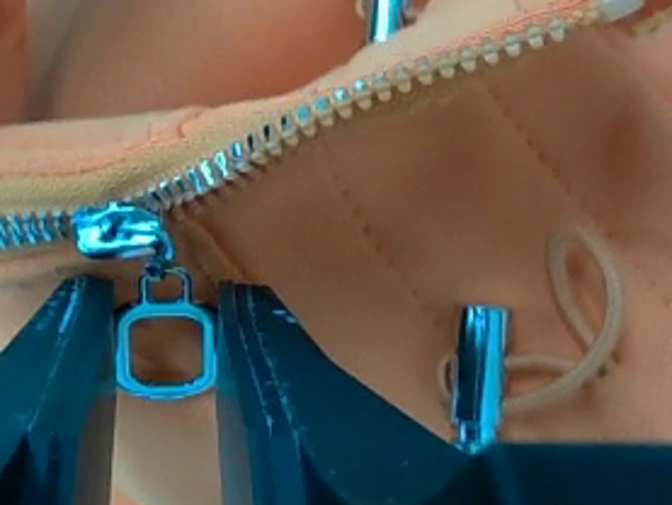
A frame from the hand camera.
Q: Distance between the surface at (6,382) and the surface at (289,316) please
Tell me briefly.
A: It comes to 40 mm.
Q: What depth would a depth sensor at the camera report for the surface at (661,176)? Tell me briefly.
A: It's roughly 225 mm from the lens.
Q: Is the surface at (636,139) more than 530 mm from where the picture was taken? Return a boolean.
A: false
